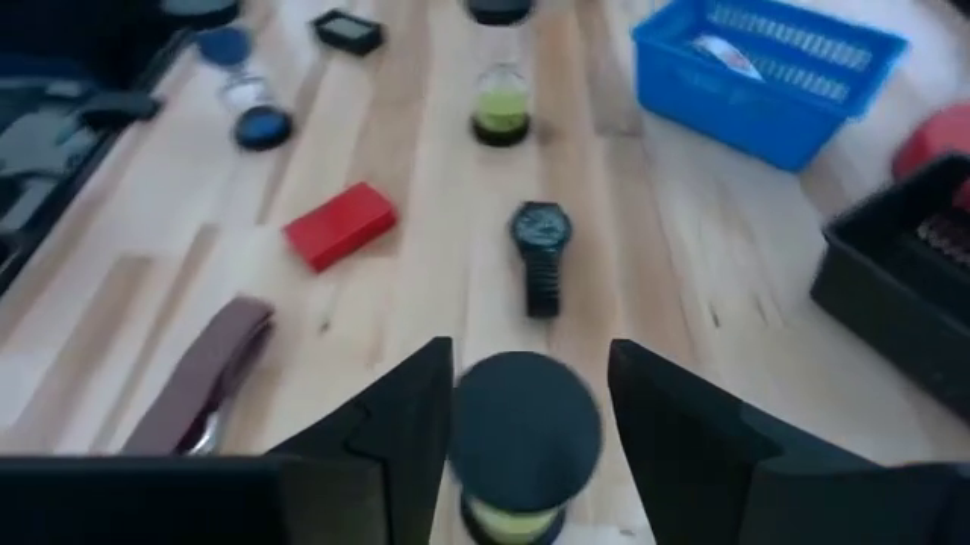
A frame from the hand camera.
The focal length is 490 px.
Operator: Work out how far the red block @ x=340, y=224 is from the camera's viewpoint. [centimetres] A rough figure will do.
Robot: 30 centimetres
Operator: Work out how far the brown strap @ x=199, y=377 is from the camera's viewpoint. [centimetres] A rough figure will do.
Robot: 23 centimetres
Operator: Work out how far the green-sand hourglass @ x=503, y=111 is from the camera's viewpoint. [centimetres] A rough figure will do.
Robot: 34 centimetres
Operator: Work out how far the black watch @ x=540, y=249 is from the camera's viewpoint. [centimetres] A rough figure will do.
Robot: 28 centimetres
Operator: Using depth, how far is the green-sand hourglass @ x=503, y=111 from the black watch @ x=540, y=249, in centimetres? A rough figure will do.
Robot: 12 centimetres
